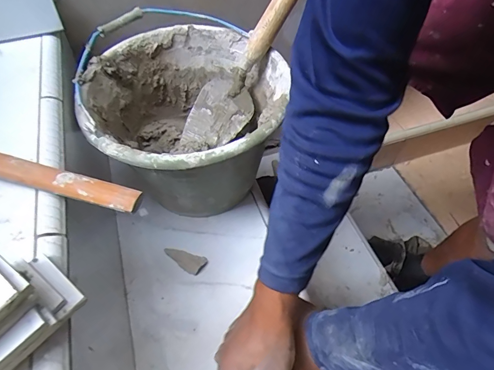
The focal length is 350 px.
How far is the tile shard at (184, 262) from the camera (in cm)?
54.8
